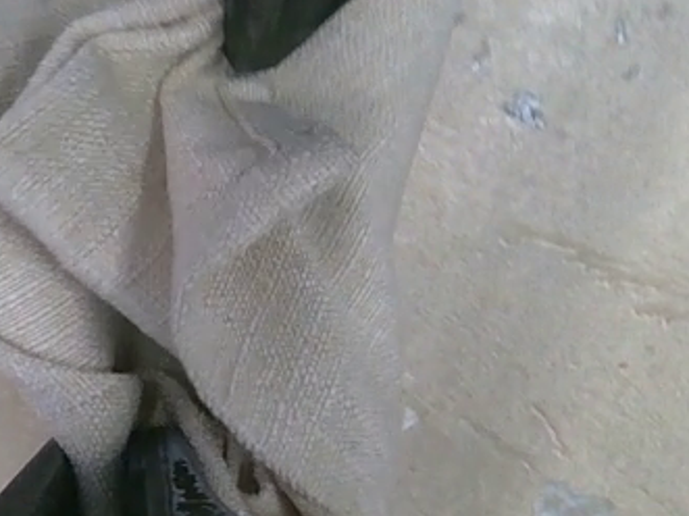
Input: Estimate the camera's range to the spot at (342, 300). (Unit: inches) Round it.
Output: 6 inches.
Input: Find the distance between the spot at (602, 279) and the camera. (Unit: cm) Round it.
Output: 19 centimetres.
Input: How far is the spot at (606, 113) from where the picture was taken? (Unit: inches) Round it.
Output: 7 inches.
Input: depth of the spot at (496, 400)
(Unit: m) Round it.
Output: 0.19 metres.
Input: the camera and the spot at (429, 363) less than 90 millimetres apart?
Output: No.
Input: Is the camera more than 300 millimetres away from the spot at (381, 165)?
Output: No.
